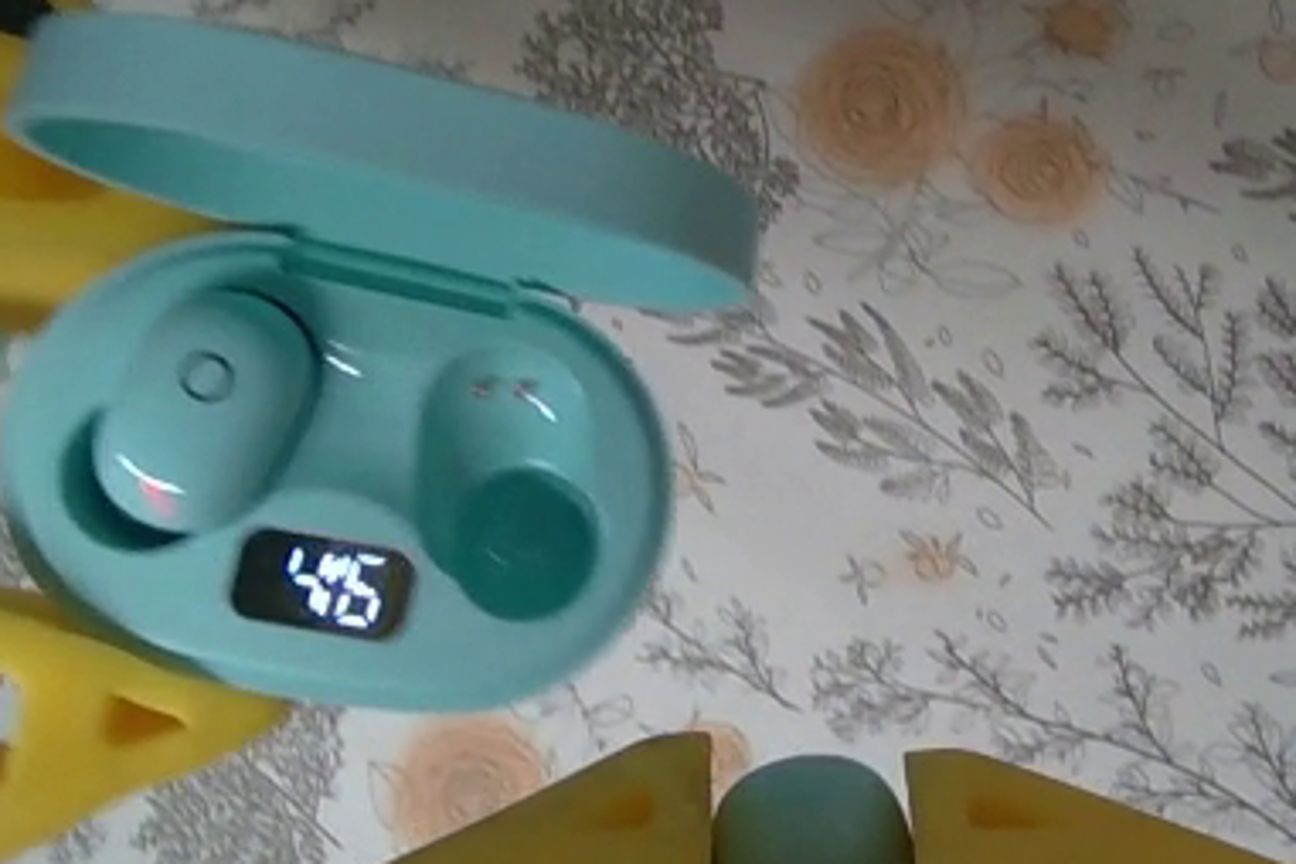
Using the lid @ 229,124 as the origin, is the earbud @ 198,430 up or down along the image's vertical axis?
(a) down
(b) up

a

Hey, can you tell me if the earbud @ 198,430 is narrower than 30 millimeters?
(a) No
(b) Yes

b

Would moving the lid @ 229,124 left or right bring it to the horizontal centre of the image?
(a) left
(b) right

b

